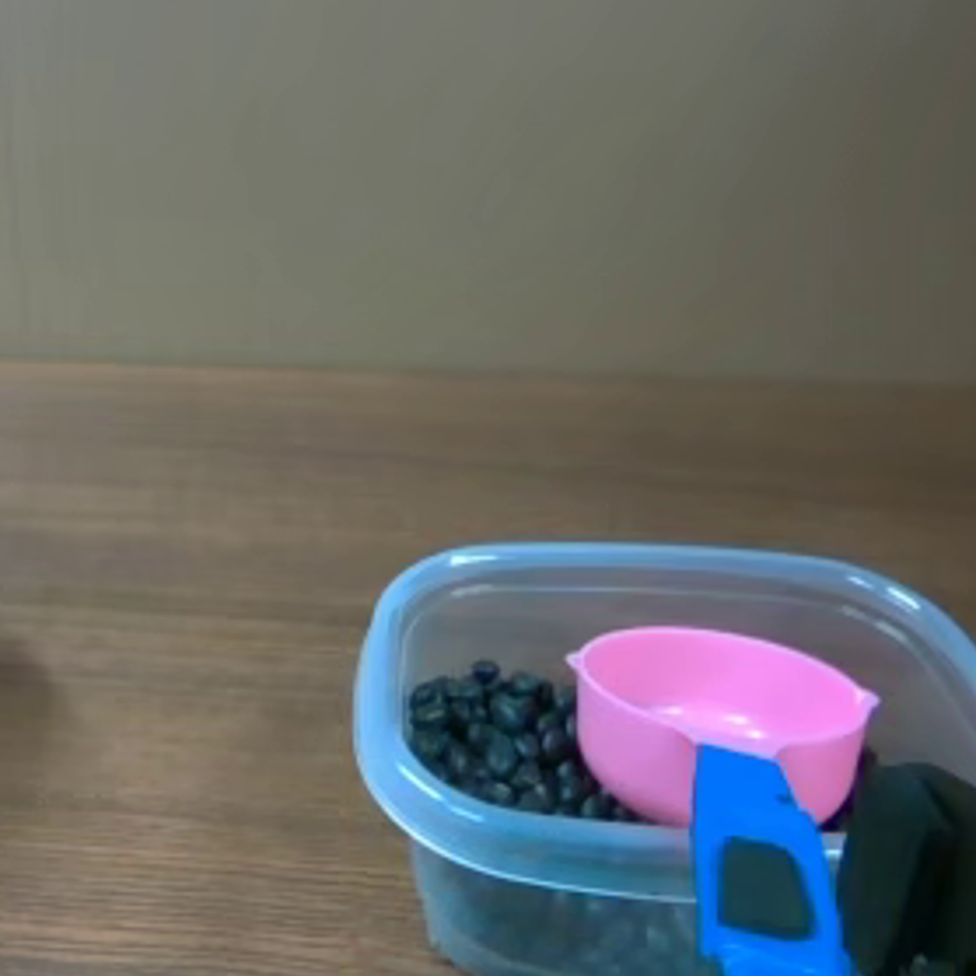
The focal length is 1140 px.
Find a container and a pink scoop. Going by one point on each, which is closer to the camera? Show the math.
Container: at (561, 897), depth ≈ 25.5 cm
Pink scoop: at (683, 687), depth ≈ 31.7 cm
Compare the depths: 25.5 < 31.7
Answer: container
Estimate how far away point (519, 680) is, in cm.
33.4
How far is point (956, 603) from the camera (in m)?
0.43
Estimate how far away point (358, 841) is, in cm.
33.0
